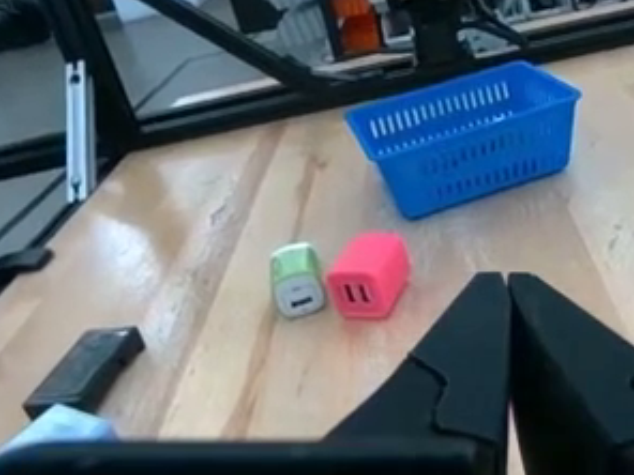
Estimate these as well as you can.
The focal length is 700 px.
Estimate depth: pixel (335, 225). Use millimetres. 508 millimetres.
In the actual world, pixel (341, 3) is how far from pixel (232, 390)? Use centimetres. 229.3 centimetres.
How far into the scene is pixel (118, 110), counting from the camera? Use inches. 30.6 inches.
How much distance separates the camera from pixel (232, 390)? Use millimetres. 380 millimetres.
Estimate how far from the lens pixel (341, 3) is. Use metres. 2.474 metres.
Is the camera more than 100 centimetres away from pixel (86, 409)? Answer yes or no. No.
